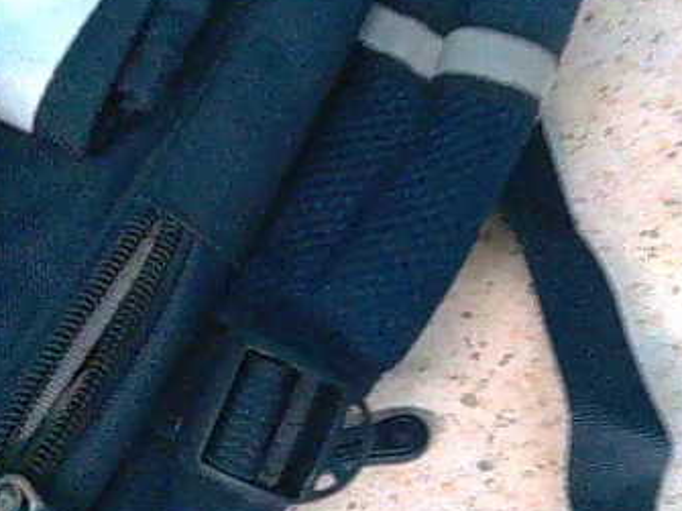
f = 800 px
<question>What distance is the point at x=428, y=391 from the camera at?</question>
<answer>Roughly 21.2 cm from the viewpoint.</answer>
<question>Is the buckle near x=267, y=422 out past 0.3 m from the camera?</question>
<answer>no</answer>
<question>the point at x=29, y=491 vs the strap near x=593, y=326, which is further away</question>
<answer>The strap near x=593, y=326 is the farther one.</answer>
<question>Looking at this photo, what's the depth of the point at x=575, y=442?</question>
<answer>Estimated at 19.6 cm.</answer>
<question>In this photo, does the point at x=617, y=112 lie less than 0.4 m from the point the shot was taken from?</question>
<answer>yes</answer>
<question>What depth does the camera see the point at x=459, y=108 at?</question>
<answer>It's roughly 17.3 cm from the lens.</answer>
